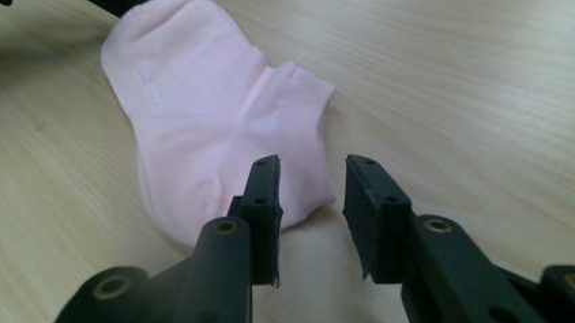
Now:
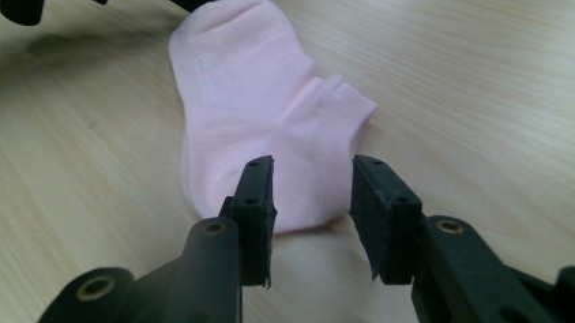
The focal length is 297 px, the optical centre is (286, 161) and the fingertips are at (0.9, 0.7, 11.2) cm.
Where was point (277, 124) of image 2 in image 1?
[237, 124]
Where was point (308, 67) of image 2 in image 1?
[258, 58]
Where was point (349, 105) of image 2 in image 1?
[308, 91]
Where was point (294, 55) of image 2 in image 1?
[241, 48]
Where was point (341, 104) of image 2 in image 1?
[299, 91]
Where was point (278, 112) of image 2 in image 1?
[236, 110]
